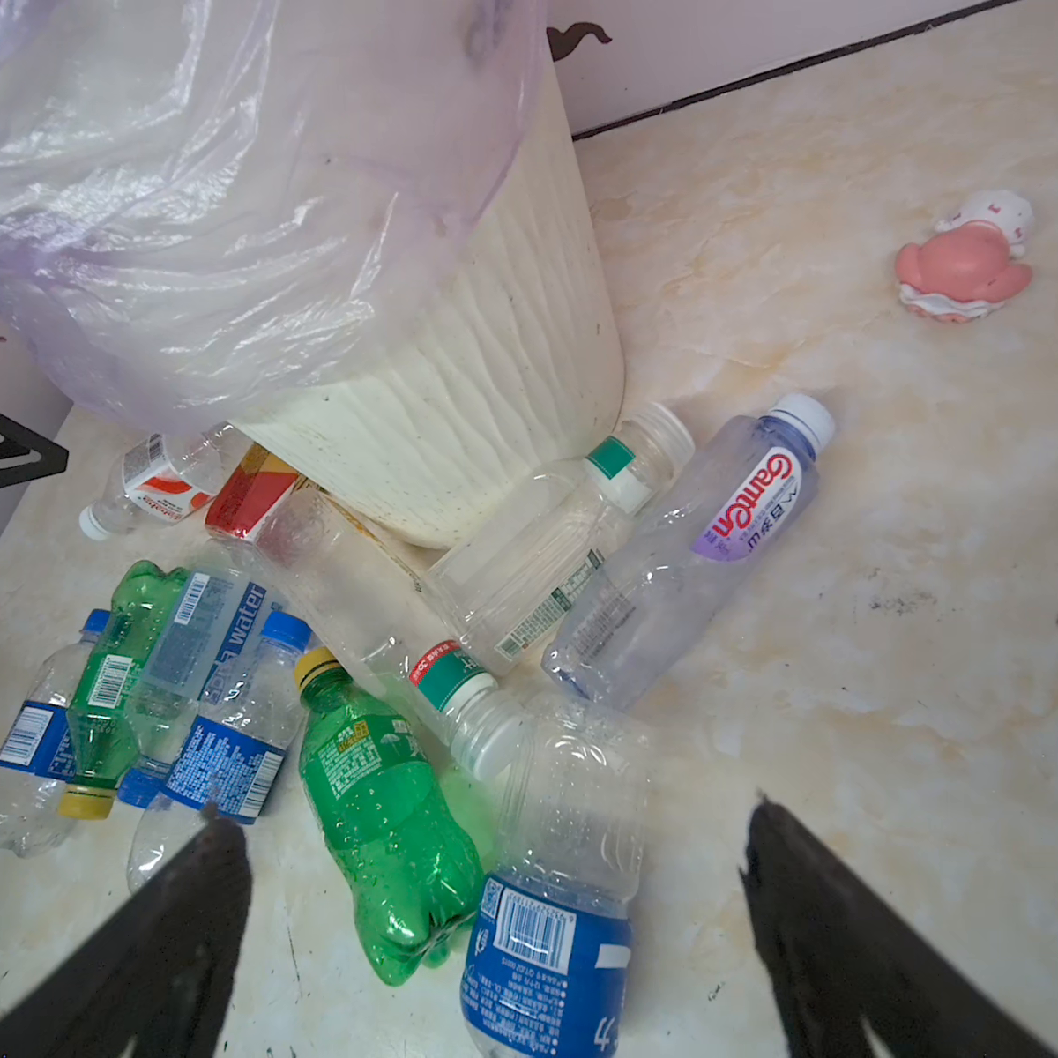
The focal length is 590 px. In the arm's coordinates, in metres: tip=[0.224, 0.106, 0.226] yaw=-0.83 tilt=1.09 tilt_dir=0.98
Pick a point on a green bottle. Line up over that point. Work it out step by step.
Green bottle: pixel (388, 824)
Spot straight below the gripper: (705, 899)
Gap right in the image ≈ -0.133 m
Gap up in the image ≈ 0.027 m
Image right, in the arm's axes = (cos(yaw), sin(yaw)) = (cos(-0.83), sin(-0.83)) = (0.675, -0.738)
Image up, in the arm's axes = (-sin(yaw), cos(yaw)) = (0.738, 0.675)
Move = gap right × image right + gap up × image up = -0.133 × (0.675, -0.738) + 0.027 × (0.738, 0.675) = (-0.070, 0.116) m
Goal = tip + move = (0.224, 0.106) + (-0.070, 0.116) = (0.154, 0.222) m
Length of the move = √((-0.070)² + 0.116²) = 0.135 m
Lined up before moving (within 0.02 m)? 0.135 ≥ 0.02, so no
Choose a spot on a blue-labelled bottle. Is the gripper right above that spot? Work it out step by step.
Blue-labelled bottle: pixel (554, 934)
Spot straight below the gripper: (705, 899)
Gap right in the image ≈ -0.050 m
Gap up in the image ≈ -0.013 m
Image right, in the arm's axes = (cos(yaw), sin(yaw)) = (cos(-0.83), sin(-0.83)) = (0.675, -0.738)
Image up, in the arm's axes = (-sin(yaw), cos(yaw)) = (0.738, 0.675)
Move = gap right × image right + gap up × image up = -0.050 × (0.675, -0.738) + (-0.013) × (0.738, 0.675) = (-0.043, 0.028) m
Goal = tip + move = (0.224, 0.106) + (-0.043, 0.028) = (0.181, 0.134) m
Length of the move = √((-0.043)² + 0.028²) = 0.051 m
Lined up (within 0.02 m)? 0.051 ≥ 0.02, so no
